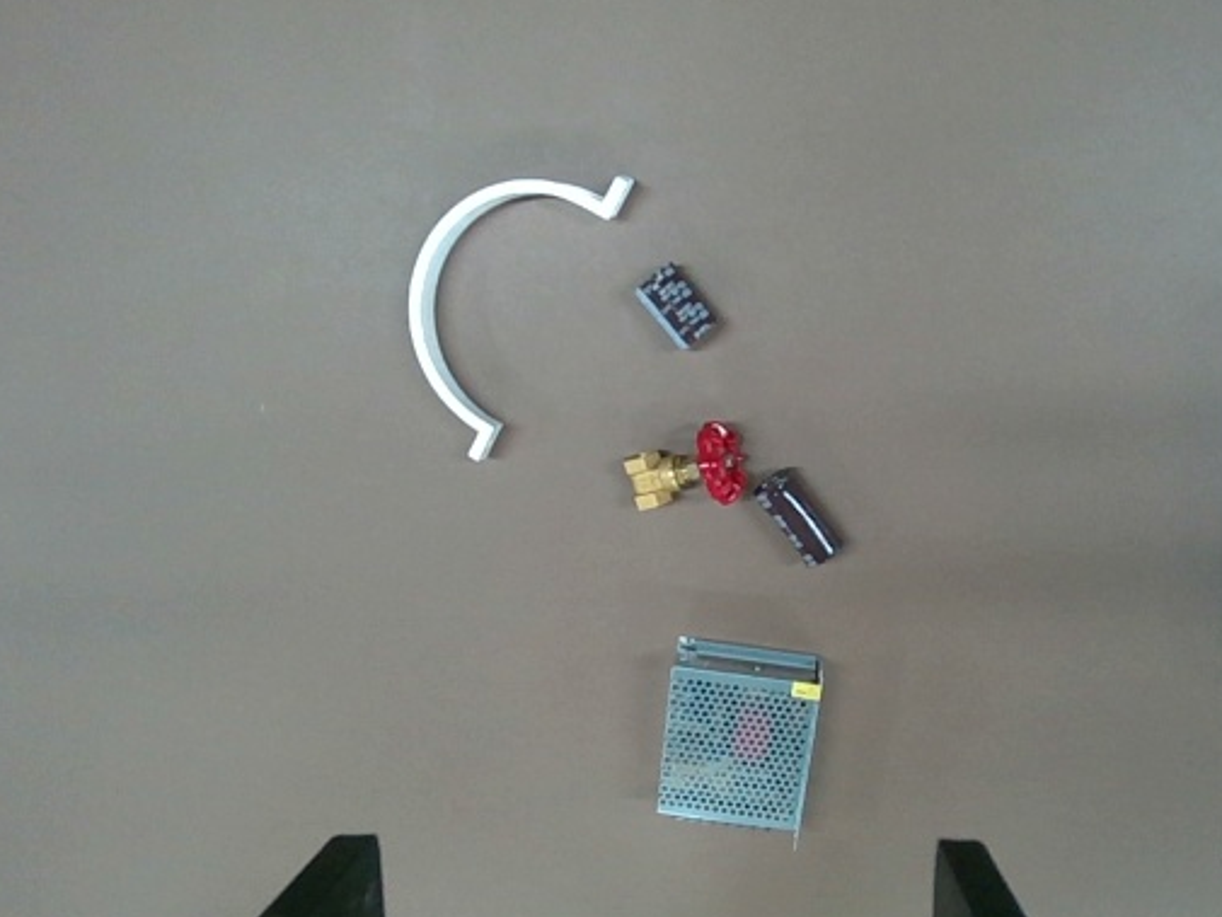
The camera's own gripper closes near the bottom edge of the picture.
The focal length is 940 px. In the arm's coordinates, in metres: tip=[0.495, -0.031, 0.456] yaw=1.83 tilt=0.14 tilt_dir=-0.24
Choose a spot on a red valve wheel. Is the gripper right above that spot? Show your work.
Red valve wheel: pixel (722, 458)
Where the gripper would land: (748, 481)
Error right in the image ~ -0.014 m
Error up in the image ~ 0.020 m
Image right, in the arm's axes = (cos(yaw), sin(yaw)) = (cos(1.83), sin(1.83)) = (-0.256, 0.967)
Image up, in the arm's axes = (-sin(yaw), cos(yaw)) = (-0.967, -0.256)
Move = error right * image right + error up * image up = -0.014 * (-0.256, 0.967) + 0.020 * (-0.967, -0.256) = (-0.016, -0.019) m
New position = tip + move = (0.495, -0.031) + (-0.016, -0.019) = (0.479, -0.050) m
Length of the move = sqrt((-0.016)**2 + (-0.019)**2) = 0.025 m
Lined up (within 0.02 m)? 0.025 >= 0.02, so no
